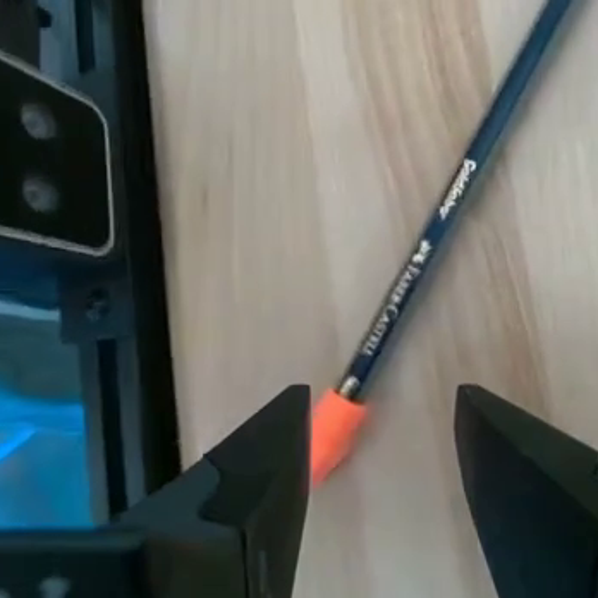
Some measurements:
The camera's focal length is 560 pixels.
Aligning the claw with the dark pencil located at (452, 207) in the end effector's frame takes 1.7 cm right and 3.3 cm up.
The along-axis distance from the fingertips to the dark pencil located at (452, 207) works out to 3.3 cm.
